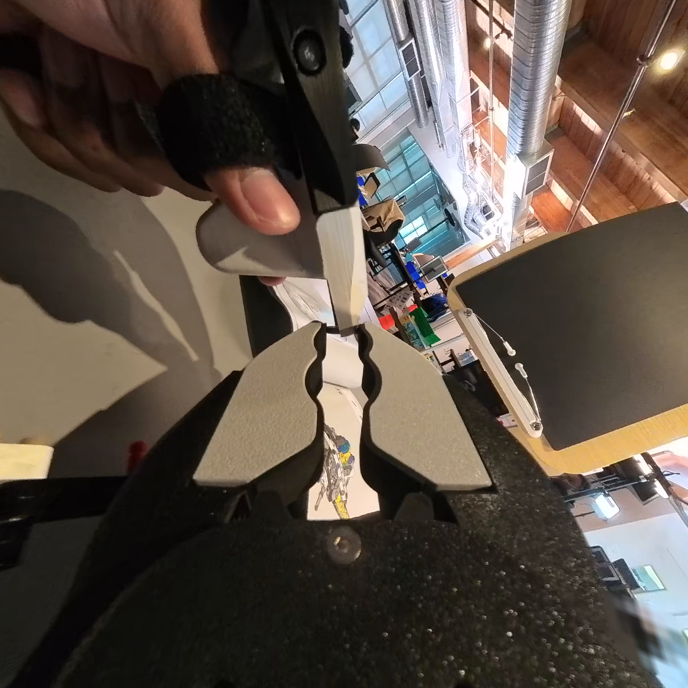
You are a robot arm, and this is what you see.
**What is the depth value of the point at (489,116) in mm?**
4682

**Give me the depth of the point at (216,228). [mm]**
102

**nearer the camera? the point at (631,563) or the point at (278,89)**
point at (278,89)

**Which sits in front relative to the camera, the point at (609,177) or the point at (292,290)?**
point at (292,290)

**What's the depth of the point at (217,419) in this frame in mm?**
77

